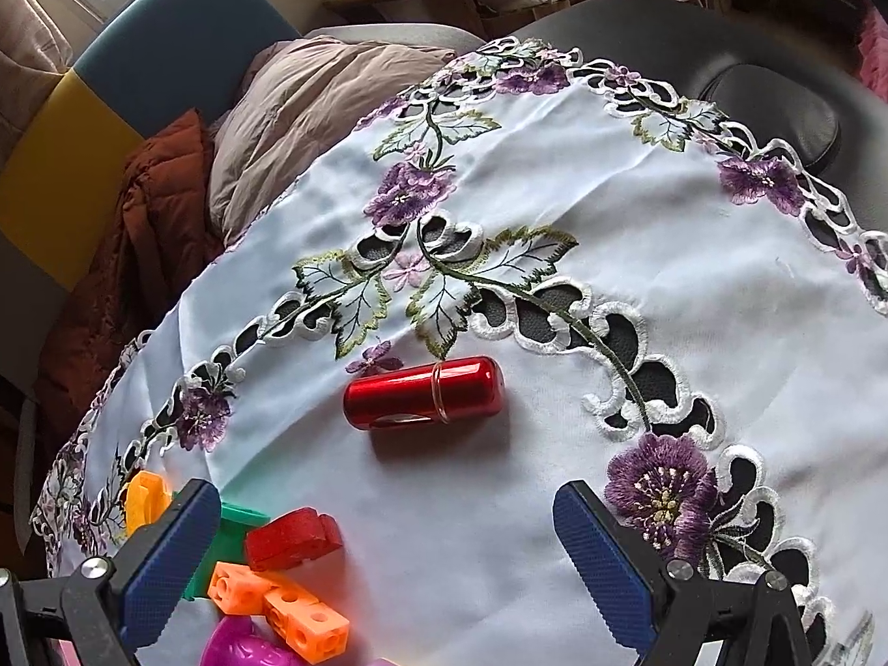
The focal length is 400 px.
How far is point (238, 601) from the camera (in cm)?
14.8
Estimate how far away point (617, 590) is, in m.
0.07
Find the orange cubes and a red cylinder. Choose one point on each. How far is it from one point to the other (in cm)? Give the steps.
Orange cubes: at (277, 610), depth ≈ 14.9 cm
Red cylinder: at (425, 395), depth ≈ 16.2 cm
Gap across the image ≈ 11.6 cm
Depth gap = 16.2 − 14.9 = 1.3 cm
Straight-line distance = √(gap across the image² + depth gap²) = √(11.6² + 1.3²) = 11.7 cm
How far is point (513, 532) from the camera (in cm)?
14.2
